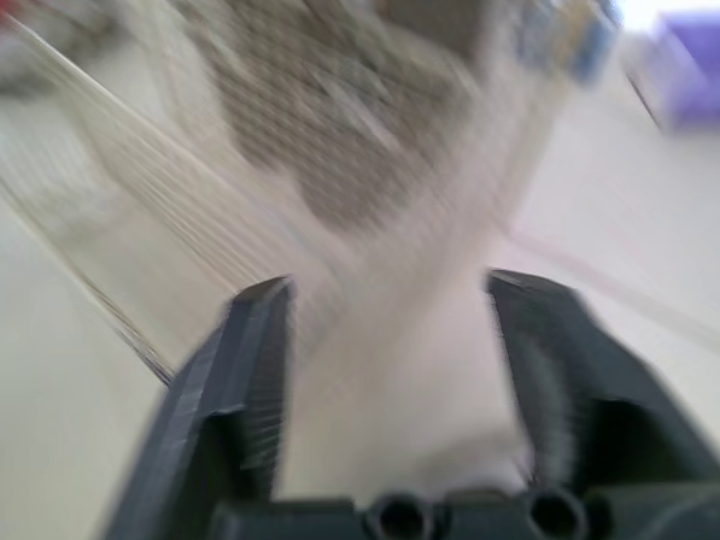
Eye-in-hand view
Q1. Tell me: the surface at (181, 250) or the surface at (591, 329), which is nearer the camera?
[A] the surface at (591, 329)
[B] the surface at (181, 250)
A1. A

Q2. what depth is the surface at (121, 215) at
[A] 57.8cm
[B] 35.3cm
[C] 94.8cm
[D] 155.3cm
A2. B

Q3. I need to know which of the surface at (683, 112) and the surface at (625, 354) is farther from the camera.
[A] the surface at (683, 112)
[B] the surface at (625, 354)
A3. A

